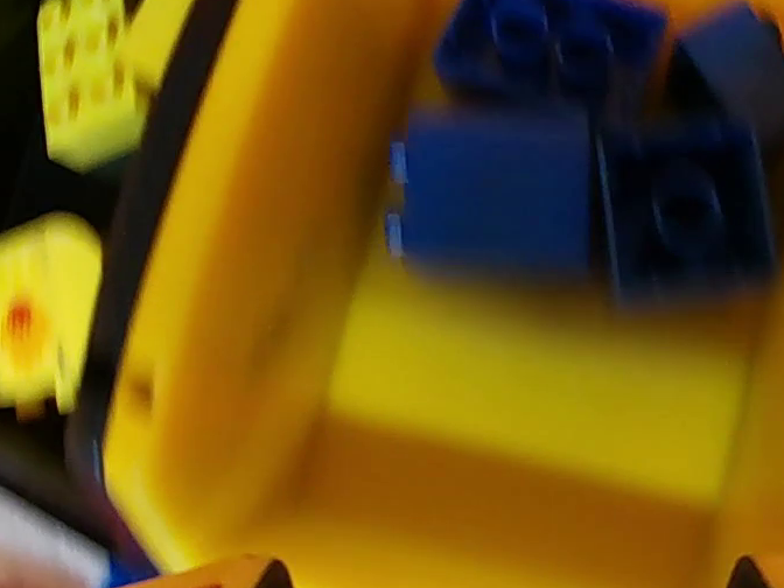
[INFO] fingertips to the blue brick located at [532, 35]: 0.8 cm to the right, 3.3 cm up, 11.7 cm forward.
